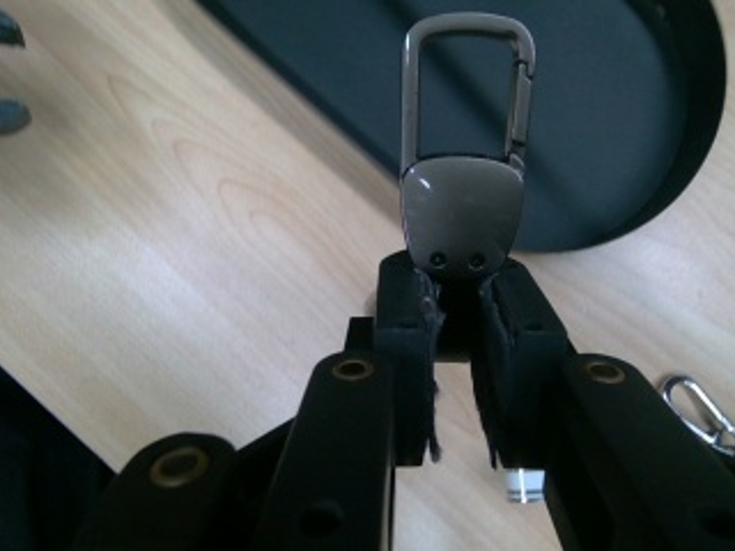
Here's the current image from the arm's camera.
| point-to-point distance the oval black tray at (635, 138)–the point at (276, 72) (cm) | 17.6 |
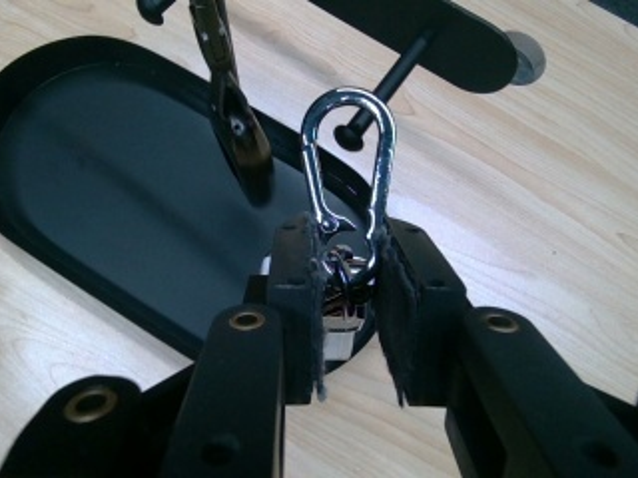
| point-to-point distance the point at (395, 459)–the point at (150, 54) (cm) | 31.7 |
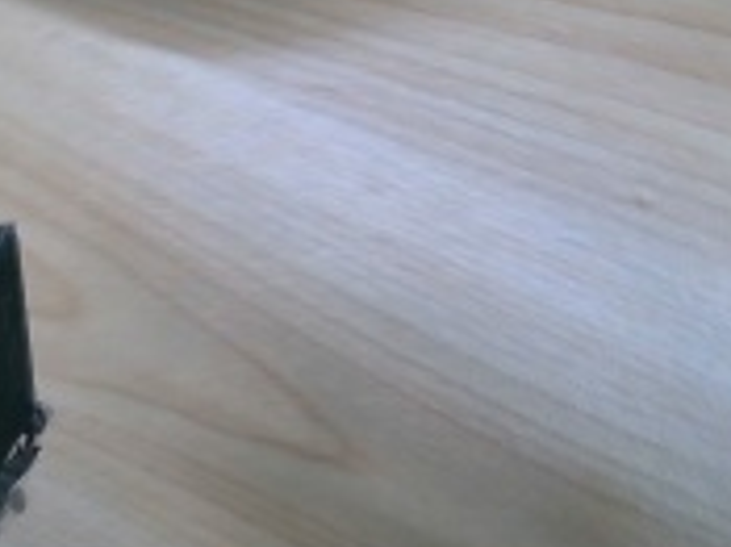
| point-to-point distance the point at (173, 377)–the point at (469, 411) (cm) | 4.4 |
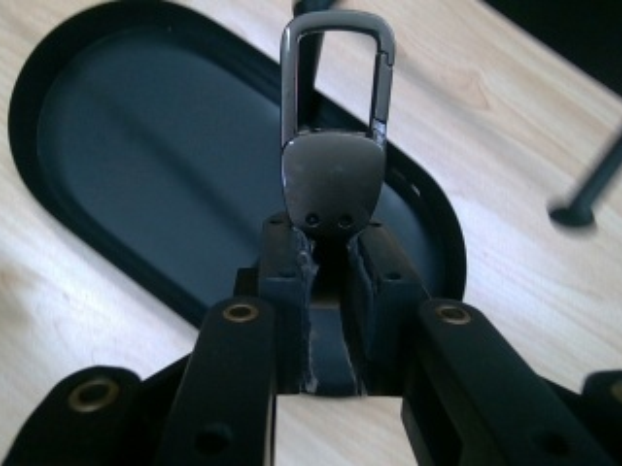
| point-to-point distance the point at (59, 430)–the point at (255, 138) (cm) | 24.2 |
